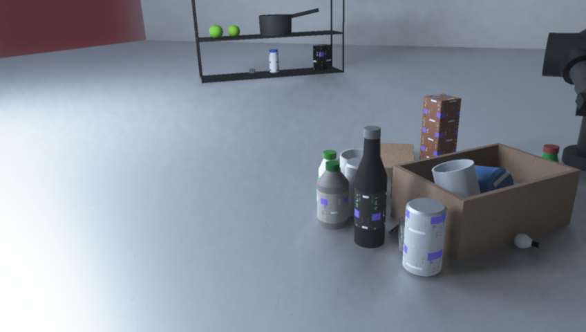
### how far is the box near column 439, row 125 from the bottle near column 332, row 198 in real life
A) 65 cm B) 44 cm C) 96 cm D) 30 cm
B

### Which one is deeper in the image, the can near column 424, row 236 or the box near column 439, row 125?
A) the box B) the can
A

### Need the closer of the bottle near column 332, row 198 and point column 443, row 131 to the camera.
A) the bottle near column 332, row 198 B) point column 443, row 131
A

### Determine whether point column 108, row 234 is positioned at a distance of less than 61 cm from the camera.
A) Yes B) No
B

### For this image, is point column 499, row 165 less than 59 cm away from the camera?
A) Yes B) No
B

### 300 cm: is point column 121, row 109 farther than that from the camera?
A) Yes B) No
B

### distance camera point column 95, row 246
A) 173 cm B) 334 cm C) 90 cm D) 646 cm
C

